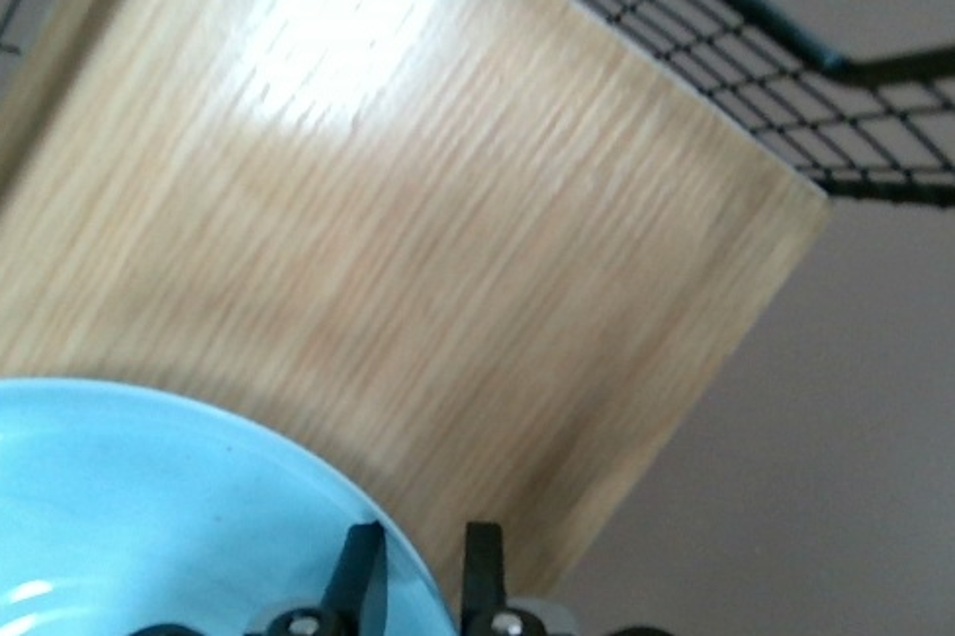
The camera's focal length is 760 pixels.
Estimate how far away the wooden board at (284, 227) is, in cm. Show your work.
True size ~ 15.2 cm
Endpoints: (21, 71), (657, 449)
Size in pixels = sqrt((657 - 21)**2 + (449 - 71)**2) = 740 px
Distance from the camera = focal length * true size / size in pixels = 760 * 15.2 / 740 = 15.6 cm
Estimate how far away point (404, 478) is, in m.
0.166
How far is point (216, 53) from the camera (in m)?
0.146
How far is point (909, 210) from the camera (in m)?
0.329
